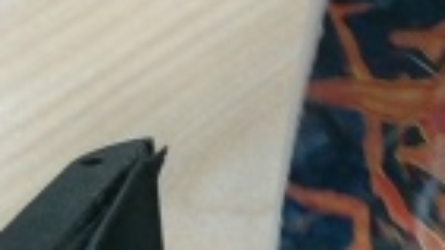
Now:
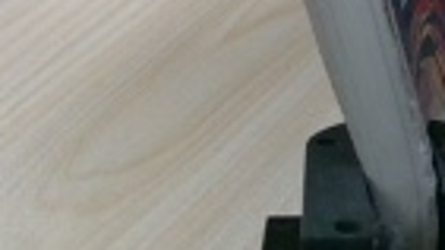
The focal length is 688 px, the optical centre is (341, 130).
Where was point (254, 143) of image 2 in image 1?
hidden
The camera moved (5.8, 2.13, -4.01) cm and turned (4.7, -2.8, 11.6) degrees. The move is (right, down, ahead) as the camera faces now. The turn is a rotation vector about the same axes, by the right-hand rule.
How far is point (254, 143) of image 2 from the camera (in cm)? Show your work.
Same point in image 1: hidden, so can't triangulate
Depth by eye ~ 20.9 cm
